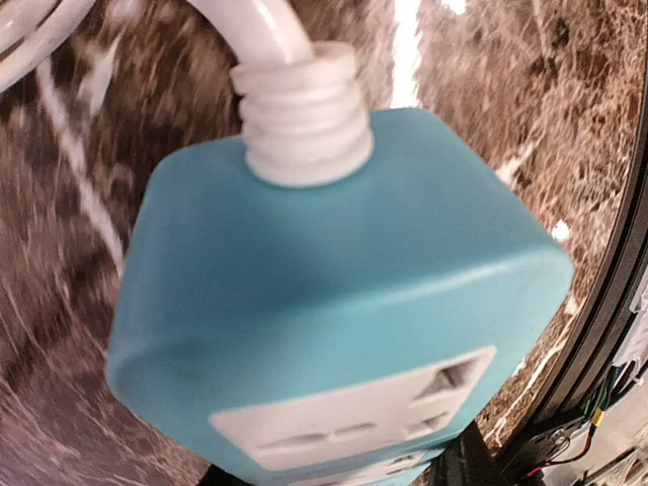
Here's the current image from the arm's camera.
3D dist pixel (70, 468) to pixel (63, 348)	11 centimetres
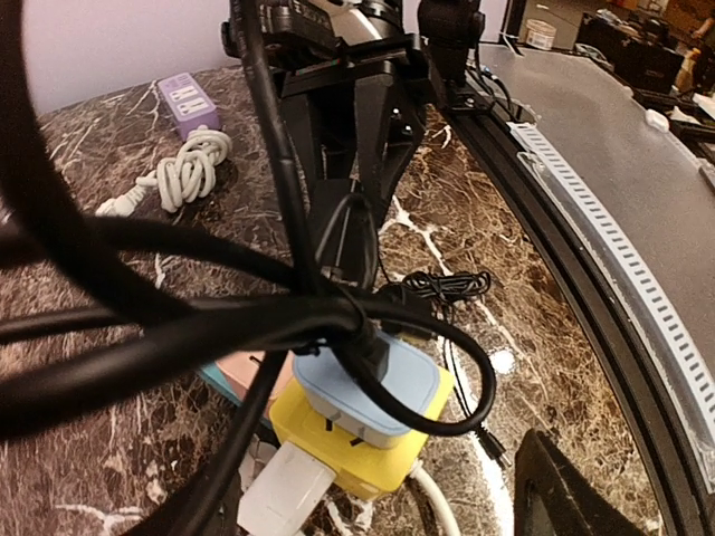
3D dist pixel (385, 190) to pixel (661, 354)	28 centimetres
